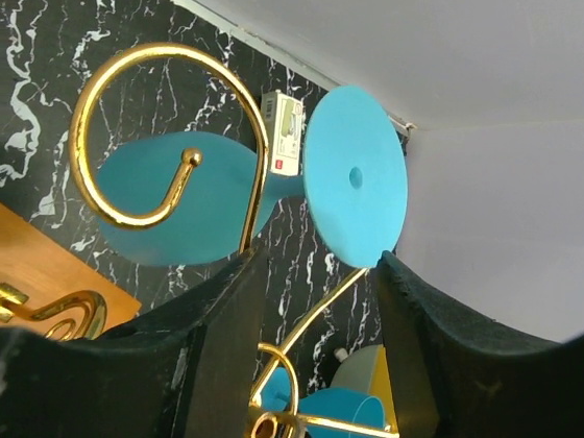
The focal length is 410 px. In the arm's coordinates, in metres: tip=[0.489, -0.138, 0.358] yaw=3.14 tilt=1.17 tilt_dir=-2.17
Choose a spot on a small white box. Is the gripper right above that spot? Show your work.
Small white box: at (282, 110)
Spot straight below the gripper: (25, 221)
Gap right in the image ≈ 0.293 m
Gap up in the image ≈ 0.141 m
Image right, in the arm's axes = (cos(yaw), sin(yaw)) = (cos(3.14), sin(3.14)) = (-1.000, 0.002)
Image up, in the arm's axes = (-sin(yaw), cos(yaw)) = (-0.002, -1.000)
Move = gap right · image right + gap up · image up = 0.293 · (-1.000, 0.002) + 0.141 · (-0.002, -1.000) = (-0.293, -0.140) m
New position = tip + move = (0.489, -0.138) + (-0.293, -0.140) = (0.196, -0.278) m
Distance to move = √((-0.293)² + (-0.140)²) = 0.325 m
Lined up (within 0.02 m)? 0.325 ≥ 0.02, so no
